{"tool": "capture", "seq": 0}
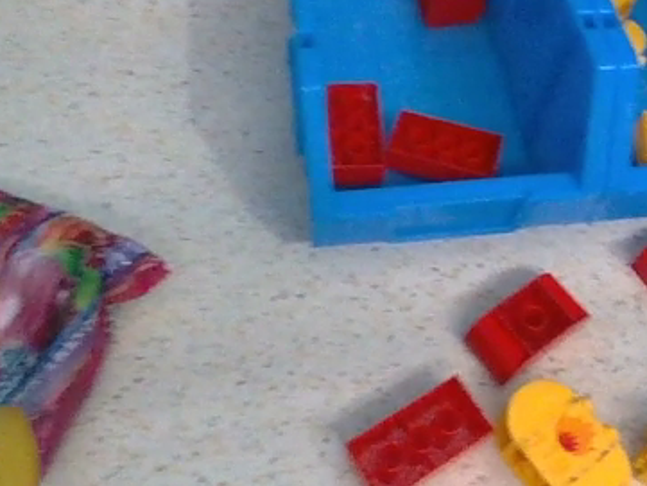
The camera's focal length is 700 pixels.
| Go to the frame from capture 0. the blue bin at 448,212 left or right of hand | right |
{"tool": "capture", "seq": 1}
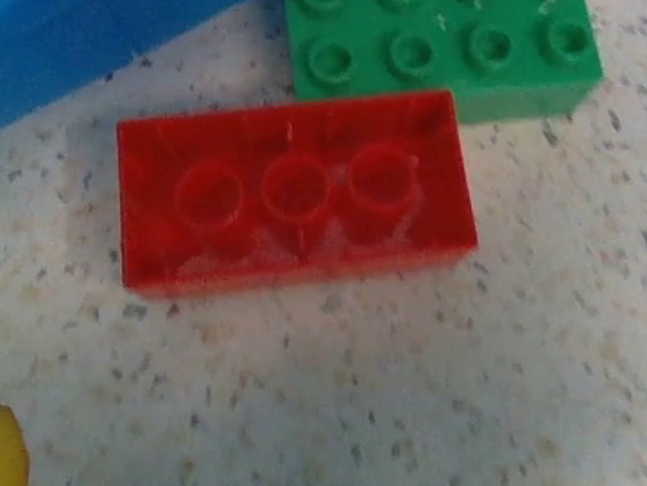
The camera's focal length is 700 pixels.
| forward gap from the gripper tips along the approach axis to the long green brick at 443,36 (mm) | 75 |
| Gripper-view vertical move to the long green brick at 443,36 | up |
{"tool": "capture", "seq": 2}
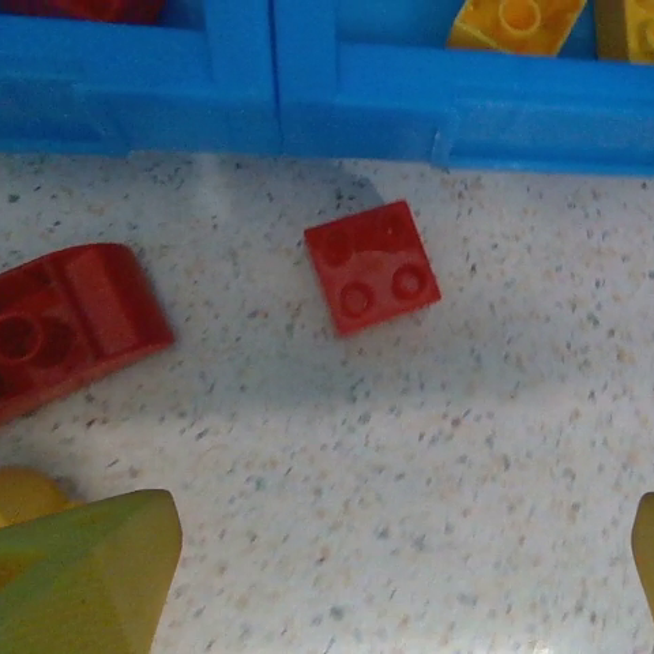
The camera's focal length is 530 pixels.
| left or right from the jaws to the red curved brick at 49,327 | left |
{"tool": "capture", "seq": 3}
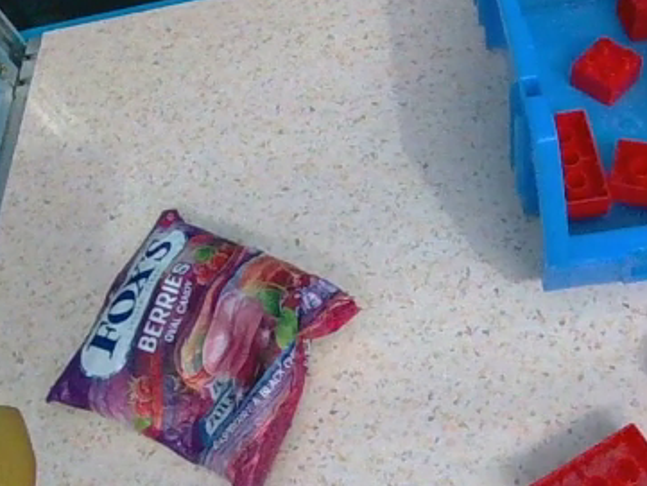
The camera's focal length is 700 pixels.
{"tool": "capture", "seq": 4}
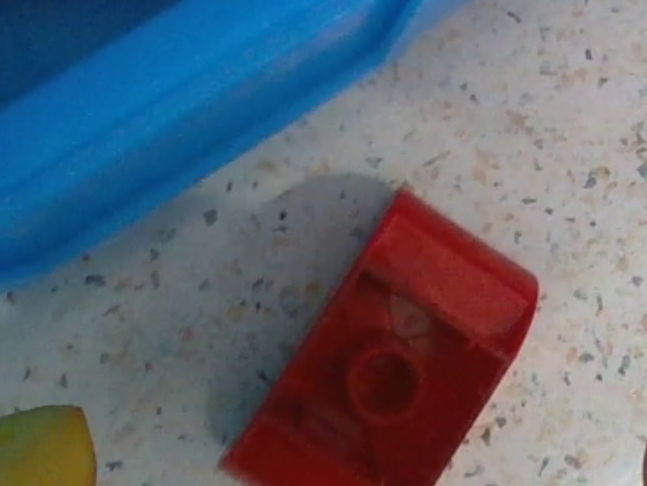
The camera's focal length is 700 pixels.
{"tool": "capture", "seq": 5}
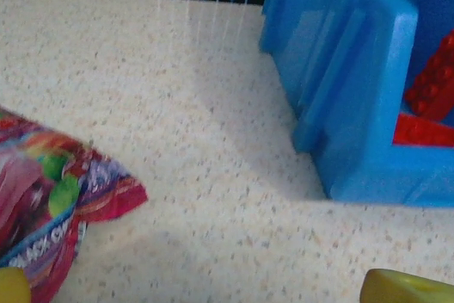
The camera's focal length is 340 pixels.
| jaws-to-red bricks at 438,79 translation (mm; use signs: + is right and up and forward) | (184, 16, 189) |
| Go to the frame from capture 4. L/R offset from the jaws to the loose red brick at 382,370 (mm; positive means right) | 3 |
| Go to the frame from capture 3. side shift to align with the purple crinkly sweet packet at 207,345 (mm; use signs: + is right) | -87 |
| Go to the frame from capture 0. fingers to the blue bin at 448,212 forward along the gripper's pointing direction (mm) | 251 |
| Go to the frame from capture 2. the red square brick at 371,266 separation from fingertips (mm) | 78 |
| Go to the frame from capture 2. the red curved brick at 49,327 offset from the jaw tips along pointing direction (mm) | 51 |
